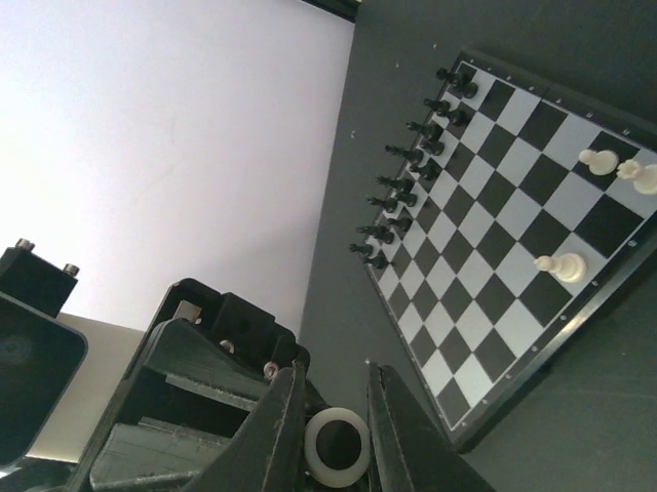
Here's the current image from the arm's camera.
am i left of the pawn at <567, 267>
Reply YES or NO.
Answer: YES
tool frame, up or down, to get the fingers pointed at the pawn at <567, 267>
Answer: To aim directly at the pawn at <567, 267>, the end effector must shift, in its own frame, down.
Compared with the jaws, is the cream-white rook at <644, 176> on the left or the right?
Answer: The cream-white rook at <644, 176>? right.
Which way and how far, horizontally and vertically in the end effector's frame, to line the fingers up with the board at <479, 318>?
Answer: Move the gripper 12.3 cm right and 12.8 cm down.
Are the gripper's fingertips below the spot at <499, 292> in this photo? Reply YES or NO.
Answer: YES.
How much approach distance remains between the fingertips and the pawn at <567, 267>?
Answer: Approx. 16.1 cm.
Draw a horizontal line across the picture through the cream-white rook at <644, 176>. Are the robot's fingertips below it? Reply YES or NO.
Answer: YES.
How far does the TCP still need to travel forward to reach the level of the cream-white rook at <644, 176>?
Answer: It's 15.3 cm.
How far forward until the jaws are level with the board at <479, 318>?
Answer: Around 20.6 cm to go.
